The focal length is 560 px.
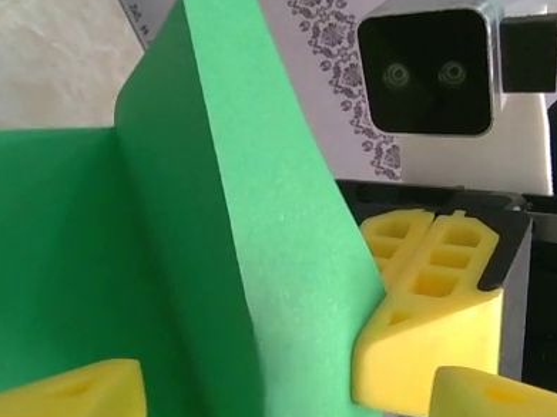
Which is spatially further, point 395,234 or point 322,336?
point 395,234

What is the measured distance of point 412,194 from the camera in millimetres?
185

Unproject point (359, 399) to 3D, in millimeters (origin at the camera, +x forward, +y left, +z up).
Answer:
(119, -17, -40)

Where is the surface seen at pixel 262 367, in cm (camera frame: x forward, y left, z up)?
(10.8, 0.3, -3.0)

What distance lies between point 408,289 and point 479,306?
0.02 meters

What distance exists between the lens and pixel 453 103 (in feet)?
0.55

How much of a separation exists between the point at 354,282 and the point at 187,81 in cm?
5.4

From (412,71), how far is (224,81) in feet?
0.29

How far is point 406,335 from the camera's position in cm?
11.8

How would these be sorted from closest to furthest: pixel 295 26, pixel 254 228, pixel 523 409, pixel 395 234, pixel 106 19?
pixel 523 409 → pixel 254 228 → pixel 395 234 → pixel 106 19 → pixel 295 26

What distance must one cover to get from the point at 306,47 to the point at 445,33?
596mm

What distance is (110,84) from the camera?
59.8 centimetres

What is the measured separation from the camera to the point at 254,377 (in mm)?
109

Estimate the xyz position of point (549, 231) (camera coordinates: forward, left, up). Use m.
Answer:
(0.170, -0.083, -0.007)

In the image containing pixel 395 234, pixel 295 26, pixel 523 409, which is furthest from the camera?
pixel 295 26

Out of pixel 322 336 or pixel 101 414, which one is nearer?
pixel 101 414

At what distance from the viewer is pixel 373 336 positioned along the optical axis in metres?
0.12

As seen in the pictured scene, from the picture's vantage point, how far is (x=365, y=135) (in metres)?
0.72

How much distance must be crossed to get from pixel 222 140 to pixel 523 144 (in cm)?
11.8

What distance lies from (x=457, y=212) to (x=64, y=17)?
1.762 feet

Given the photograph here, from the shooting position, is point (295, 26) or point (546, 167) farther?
point (295, 26)

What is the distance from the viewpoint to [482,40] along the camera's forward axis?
152 millimetres

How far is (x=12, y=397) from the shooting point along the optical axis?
3.07 inches
